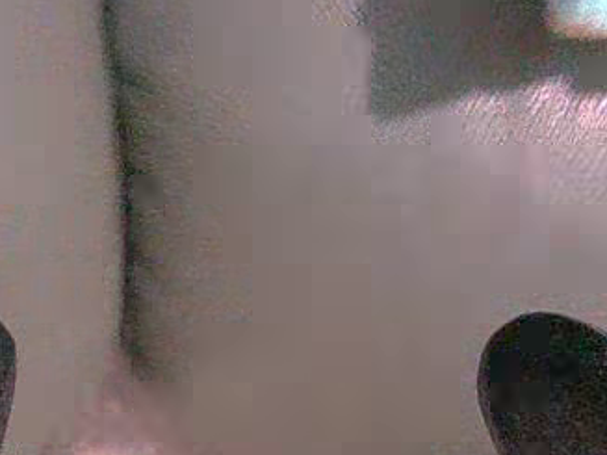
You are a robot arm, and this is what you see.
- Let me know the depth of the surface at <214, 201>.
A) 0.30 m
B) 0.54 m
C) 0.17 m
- C
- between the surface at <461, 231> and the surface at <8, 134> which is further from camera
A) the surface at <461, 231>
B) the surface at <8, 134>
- A
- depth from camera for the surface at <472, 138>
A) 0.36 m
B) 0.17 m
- B
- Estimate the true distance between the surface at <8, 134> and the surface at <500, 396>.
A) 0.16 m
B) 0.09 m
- B
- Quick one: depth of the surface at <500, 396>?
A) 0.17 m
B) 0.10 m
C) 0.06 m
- B
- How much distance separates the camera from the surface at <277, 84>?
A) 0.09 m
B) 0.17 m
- B
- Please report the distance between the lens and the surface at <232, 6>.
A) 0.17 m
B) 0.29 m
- A
